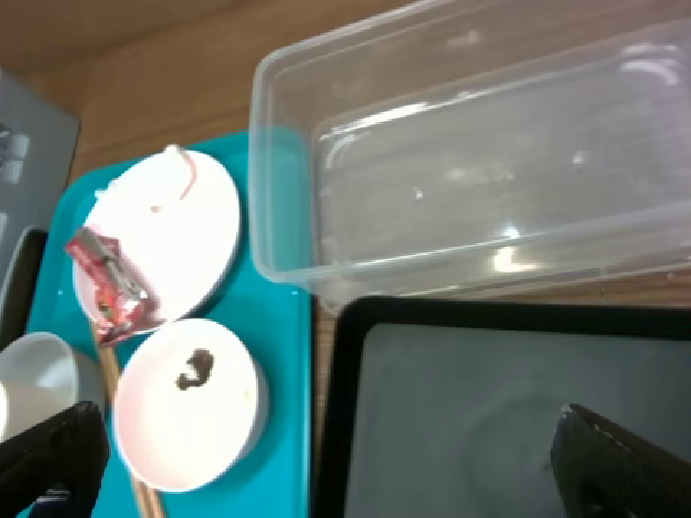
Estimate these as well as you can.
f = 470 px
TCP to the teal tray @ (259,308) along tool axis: 27.4 cm
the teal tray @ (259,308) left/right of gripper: left
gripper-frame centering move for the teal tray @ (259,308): 5.9 cm left; 13.5 cm down
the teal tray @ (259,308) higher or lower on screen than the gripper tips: higher
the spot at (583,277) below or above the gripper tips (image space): above
